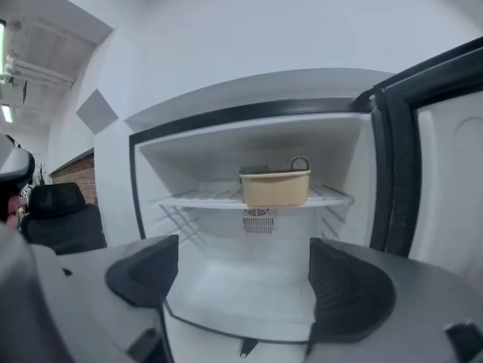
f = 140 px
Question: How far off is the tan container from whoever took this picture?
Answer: 0.19 m

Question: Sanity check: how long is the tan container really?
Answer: 0.09 m

